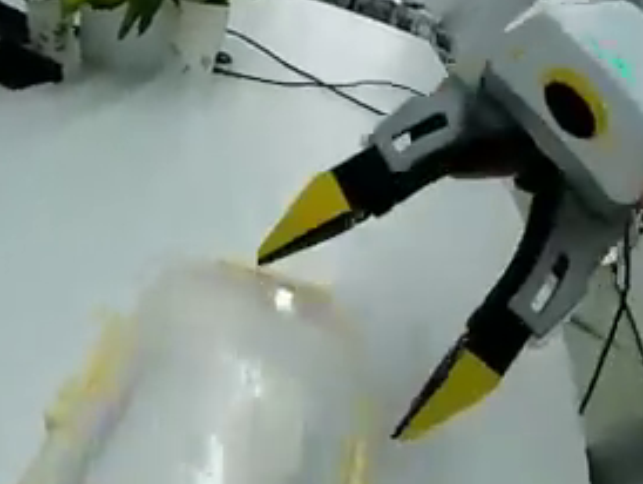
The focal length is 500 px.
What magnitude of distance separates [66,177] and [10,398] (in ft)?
0.722

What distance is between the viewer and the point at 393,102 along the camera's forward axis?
82.9cm

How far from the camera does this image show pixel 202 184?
426 mm

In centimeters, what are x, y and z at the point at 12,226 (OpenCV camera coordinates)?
(-21.7, -1.6, 30.6)

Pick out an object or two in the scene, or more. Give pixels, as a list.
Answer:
- clear plastic container (191, 468)
- cable (332, 88)

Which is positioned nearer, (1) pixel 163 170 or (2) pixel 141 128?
(1) pixel 163 170

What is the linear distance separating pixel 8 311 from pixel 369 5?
134.99 inches

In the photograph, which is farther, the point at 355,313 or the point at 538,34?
the point at 355,313

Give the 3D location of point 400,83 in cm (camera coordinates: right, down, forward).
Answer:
(17.2, -31.8, 96.9)

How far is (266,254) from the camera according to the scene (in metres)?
0.220

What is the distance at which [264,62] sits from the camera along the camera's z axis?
78.4 centimetres

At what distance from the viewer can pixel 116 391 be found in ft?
0.781

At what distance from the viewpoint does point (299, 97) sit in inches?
27.28

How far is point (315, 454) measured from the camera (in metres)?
0.254

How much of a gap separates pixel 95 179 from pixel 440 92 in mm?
294

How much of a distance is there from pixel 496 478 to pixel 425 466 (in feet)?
0.189

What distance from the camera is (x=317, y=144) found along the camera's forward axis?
0.575 meters
